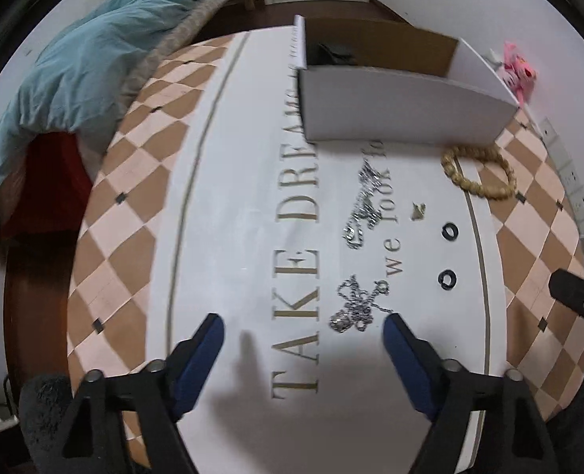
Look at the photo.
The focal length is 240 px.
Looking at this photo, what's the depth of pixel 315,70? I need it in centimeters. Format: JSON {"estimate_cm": 12.1}
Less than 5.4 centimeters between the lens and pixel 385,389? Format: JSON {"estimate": false}
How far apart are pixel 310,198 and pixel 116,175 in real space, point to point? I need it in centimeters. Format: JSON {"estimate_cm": 20.3}
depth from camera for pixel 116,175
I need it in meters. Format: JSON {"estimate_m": 0.201}
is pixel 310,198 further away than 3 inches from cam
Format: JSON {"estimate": true}
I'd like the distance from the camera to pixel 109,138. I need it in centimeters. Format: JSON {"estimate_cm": 27.4}
